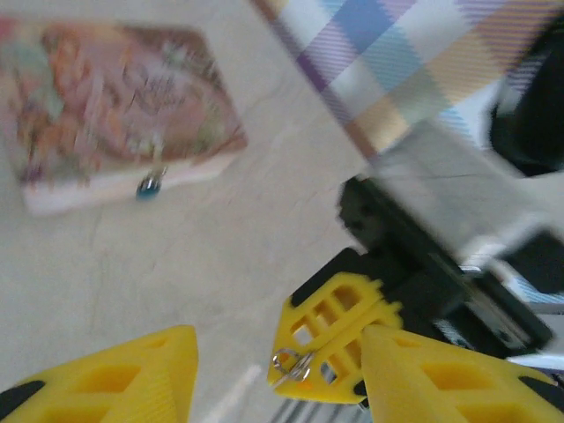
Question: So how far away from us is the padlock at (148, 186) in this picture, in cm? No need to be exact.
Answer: 39 cm

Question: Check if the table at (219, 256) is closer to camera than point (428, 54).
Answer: yes

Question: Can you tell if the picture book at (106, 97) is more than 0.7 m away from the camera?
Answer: no

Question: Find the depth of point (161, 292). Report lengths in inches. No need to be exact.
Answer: 16 in

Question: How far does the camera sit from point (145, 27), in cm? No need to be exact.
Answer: 41 cm

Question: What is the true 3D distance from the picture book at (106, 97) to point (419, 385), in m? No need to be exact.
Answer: 0.39 m

